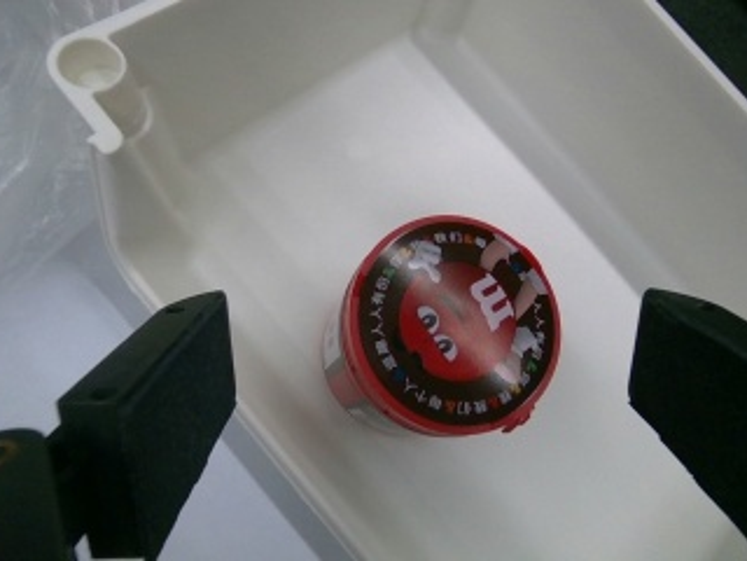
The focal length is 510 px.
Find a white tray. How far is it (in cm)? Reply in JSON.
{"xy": [243, 71], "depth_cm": 19.4}
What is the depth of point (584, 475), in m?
0.23
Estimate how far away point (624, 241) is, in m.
0.26
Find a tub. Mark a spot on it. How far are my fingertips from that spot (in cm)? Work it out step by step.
Where the fingertips would meet: at (426, 310), depth ≈ 11.2 cm
Tub: at (430, 431), depth ≈ 14.0 cm
Forward = object depth - fingertip depth = 14.0 - 11.2 = 2.8 cm
Right of the fingertips ≈ 0.3 cm
Down from the fingertips ≈ 3.5 cm
Straight-line distance = √(forward² + right² + down²) = √(2.8² + 0.3² + 3.5²) = 4.5 cm
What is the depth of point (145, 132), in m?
0.16
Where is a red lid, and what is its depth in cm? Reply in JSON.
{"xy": [442, 326], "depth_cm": 14.4}
